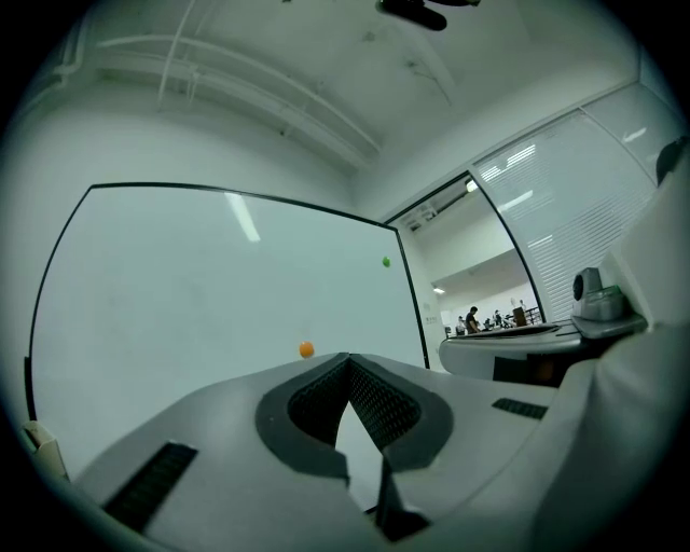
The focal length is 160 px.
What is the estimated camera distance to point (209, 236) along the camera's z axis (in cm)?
31.1

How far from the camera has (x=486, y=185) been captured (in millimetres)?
915

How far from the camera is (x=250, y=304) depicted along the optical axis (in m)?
0.307

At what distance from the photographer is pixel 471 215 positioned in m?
2.703

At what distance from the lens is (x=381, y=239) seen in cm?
57.4

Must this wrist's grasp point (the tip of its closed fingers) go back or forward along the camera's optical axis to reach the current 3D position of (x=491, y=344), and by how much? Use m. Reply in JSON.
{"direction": "back", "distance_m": 0.034}

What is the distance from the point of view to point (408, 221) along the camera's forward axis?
3398 millimetres

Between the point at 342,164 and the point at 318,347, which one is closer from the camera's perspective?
the point at 318,347

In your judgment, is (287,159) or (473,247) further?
(473,247)

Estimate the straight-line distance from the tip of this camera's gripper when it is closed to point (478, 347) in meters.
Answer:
0.082

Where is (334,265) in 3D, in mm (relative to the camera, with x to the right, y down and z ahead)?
(-35, -25, 441)

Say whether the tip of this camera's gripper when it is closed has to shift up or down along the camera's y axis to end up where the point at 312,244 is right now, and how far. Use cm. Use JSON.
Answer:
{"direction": "up", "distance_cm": 13.8}

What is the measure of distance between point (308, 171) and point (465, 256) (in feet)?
10.071

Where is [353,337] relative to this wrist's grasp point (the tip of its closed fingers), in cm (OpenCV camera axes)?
(0.5, 10.0, 27.0)

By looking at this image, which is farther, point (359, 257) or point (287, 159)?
point (287, 159)

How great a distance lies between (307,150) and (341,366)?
2572mm

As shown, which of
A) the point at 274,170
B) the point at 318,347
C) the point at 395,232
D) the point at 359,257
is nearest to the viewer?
the point at 318,347

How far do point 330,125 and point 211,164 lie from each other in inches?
58.96

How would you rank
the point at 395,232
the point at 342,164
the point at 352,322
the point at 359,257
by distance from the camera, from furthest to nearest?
the point at 342,164 > the point at 395,232 > the point at 359,257 > the point at 352,322

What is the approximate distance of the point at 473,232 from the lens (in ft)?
8.724

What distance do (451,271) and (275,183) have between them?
327.1cm

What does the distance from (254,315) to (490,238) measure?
3621mm

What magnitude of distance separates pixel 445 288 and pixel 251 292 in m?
3.895

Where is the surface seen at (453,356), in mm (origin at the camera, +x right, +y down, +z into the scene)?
(84, 65, 108)

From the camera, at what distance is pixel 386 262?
536 mm

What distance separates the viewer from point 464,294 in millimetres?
3072

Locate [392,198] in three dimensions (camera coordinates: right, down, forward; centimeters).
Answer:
(49.6, -83.3, 165.2)
